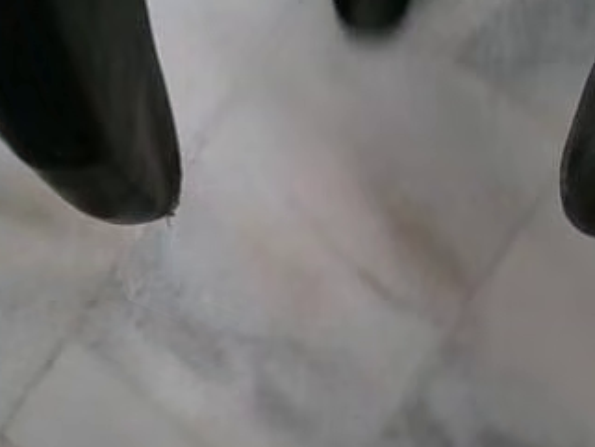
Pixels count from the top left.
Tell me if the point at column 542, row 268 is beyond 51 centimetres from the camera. Yes
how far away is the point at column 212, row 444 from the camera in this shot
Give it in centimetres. 68.0
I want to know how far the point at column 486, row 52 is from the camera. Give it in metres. 0.644
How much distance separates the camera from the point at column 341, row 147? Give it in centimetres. 65.4
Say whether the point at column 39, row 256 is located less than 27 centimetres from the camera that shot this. No
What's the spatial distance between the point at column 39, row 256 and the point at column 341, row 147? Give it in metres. 0.283
